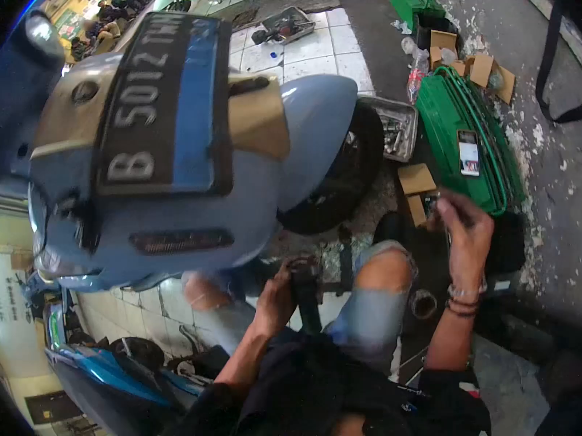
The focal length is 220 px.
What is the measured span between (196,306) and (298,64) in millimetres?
1266

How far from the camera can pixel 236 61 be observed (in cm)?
122.0

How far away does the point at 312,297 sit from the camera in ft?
1.155

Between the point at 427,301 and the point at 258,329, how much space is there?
0.695 metres

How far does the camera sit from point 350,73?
0.956m

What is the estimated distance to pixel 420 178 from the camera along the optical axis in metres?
0.768

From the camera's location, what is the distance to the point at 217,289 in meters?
0.479

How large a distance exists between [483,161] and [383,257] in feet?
1.901

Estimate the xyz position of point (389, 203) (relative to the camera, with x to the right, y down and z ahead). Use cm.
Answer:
(39.8, -5.9, 84.8)

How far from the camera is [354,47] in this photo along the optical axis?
962mm

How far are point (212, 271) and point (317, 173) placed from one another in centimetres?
33.0

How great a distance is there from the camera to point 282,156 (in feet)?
1.080

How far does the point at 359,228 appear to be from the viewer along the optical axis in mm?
874

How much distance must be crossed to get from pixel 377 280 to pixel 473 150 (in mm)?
601

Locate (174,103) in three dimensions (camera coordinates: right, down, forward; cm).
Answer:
(-11.8, -11.3, 17.9)

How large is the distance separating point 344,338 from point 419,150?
0.823 metres

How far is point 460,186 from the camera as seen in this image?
607 millimetres

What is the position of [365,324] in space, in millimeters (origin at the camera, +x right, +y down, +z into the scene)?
(138, 202, 370)
